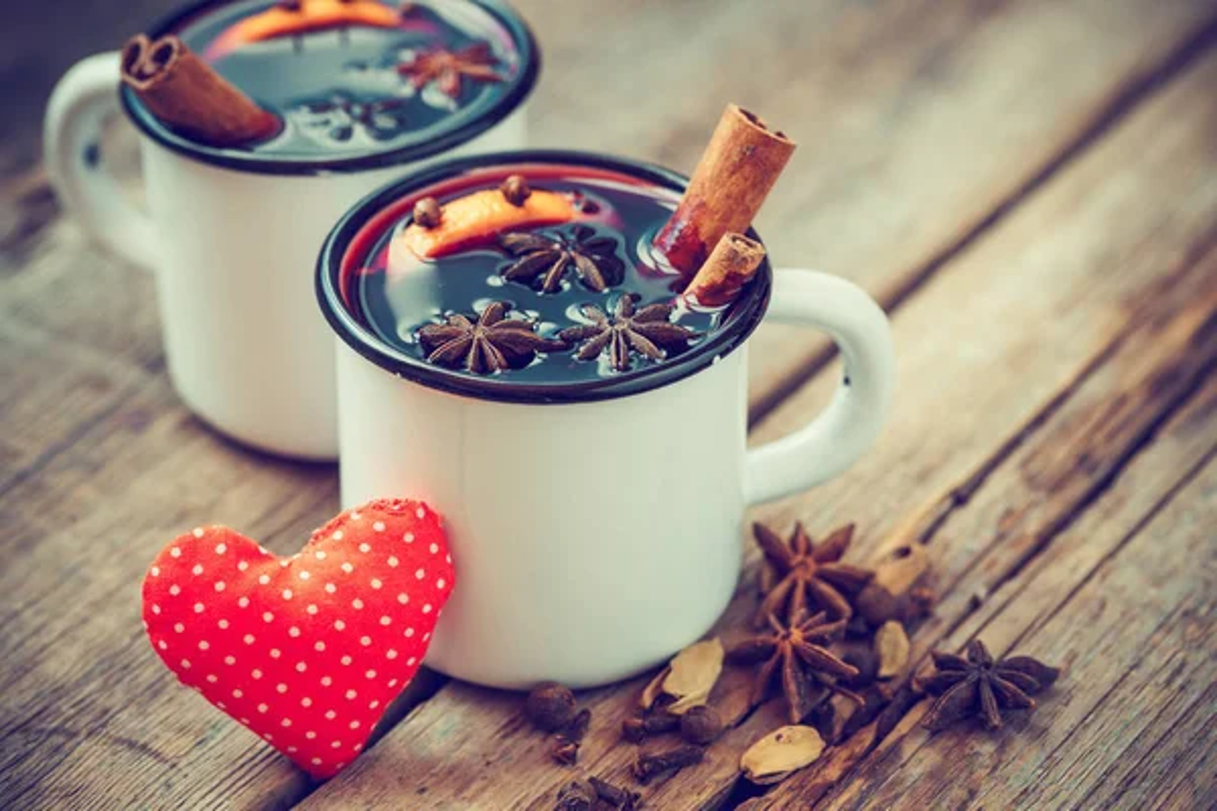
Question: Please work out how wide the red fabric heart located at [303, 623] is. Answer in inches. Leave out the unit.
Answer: 2.1

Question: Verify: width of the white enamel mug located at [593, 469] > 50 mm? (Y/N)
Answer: Y

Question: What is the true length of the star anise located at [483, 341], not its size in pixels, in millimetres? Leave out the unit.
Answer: 25

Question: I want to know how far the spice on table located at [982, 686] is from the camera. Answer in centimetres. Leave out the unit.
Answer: 46.0

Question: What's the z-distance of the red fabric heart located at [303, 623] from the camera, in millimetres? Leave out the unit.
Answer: 433

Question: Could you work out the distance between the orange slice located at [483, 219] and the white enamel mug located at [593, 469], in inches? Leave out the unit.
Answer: 2.3

